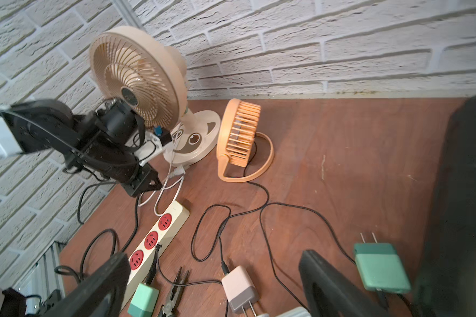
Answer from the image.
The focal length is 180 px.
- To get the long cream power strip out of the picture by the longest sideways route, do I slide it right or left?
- Right
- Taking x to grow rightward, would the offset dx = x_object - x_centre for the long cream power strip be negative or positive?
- Negative
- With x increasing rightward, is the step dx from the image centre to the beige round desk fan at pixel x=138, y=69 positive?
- No
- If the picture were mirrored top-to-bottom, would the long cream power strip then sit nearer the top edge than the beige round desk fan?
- Yes
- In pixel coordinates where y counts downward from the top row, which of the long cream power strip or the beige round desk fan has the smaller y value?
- The beige round desk fan
